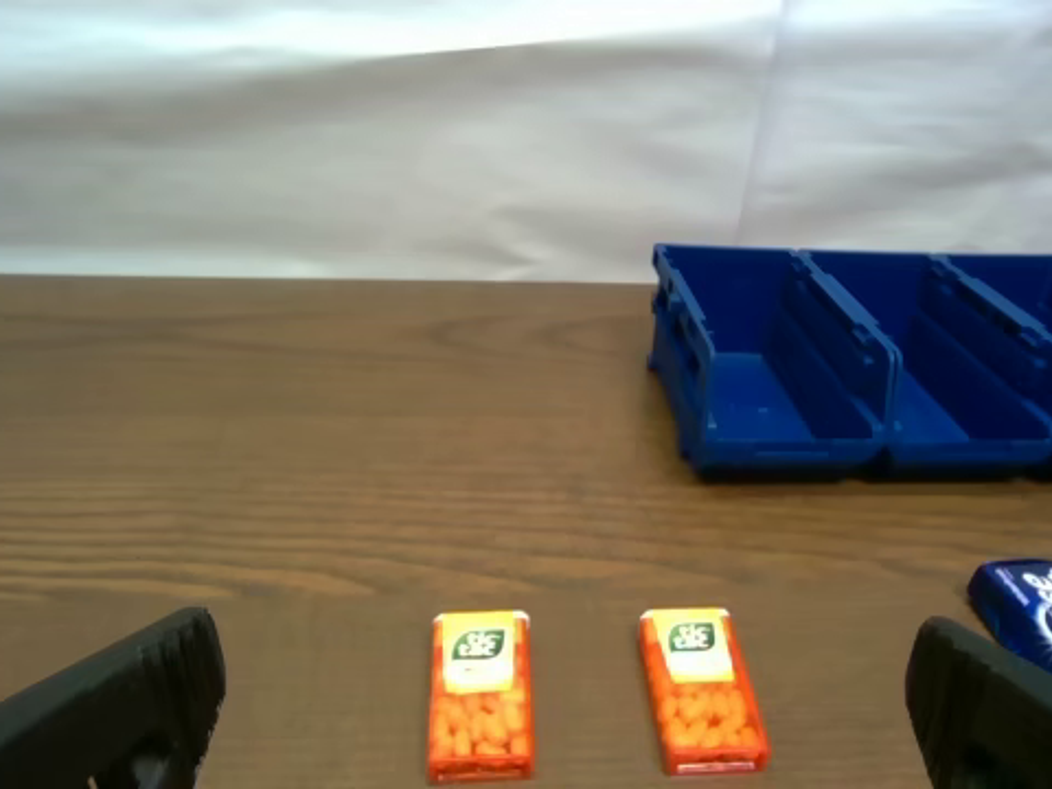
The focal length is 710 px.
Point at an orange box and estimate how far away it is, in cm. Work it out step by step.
Pixel: (713, 737)
Edge pixels: (653, 700), (748, 681)
Span in the image = √((748 − 653)² + (700 − 681)²) = 97 px
True span ≈ 3.7 cm
Distance from the camera = focal length × true span / span in the image = 710 × 3.7 / 97 = 27.1 cm
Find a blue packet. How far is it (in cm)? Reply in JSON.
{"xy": [1044, 621], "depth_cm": 28.5}
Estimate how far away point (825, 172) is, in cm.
56.2
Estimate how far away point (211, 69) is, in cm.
49.8
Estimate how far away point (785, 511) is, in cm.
37.4
